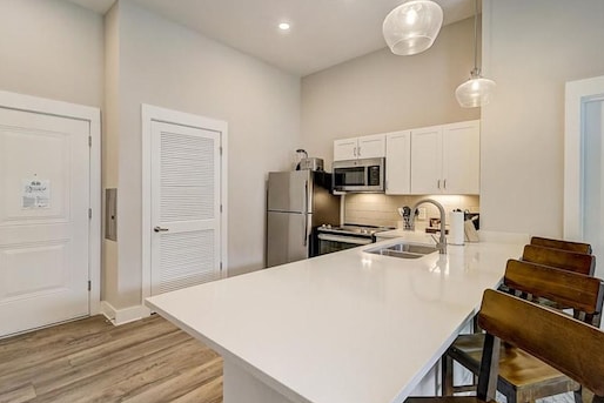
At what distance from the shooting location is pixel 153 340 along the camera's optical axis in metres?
2.71

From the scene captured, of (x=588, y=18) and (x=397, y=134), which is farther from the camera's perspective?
(x=397, y=134)

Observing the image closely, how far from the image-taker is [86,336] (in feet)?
8.86

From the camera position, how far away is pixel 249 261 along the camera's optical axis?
168 inches

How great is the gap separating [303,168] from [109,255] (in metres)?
2.58

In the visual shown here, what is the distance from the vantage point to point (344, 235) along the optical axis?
12.4 ft

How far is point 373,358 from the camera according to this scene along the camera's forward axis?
2.77ft

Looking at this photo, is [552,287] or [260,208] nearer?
[552,287]

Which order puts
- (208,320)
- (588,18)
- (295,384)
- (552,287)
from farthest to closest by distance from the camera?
(588,18), (552,287), (208,320), (295,384)

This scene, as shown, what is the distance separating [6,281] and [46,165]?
1.09 metres

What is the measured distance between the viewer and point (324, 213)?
4.18 meters

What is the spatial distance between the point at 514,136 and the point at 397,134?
44.1 inches

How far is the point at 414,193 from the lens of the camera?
3.58 metres

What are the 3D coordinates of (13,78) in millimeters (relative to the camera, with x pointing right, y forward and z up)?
(-2575, 2600, 1101)

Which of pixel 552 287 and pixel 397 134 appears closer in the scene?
pixel 552 287

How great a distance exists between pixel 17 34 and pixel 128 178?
156cm

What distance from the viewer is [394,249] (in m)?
2.72

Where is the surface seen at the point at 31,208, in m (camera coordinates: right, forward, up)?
(-2.53, 2.76, -0.06)

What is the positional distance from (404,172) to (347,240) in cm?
102

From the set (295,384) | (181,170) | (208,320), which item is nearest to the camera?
(295,384)

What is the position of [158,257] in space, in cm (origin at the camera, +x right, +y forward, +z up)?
(-154, 326, -60)

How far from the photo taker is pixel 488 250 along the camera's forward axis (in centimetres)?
253

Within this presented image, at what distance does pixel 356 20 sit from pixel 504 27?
4.54 feet
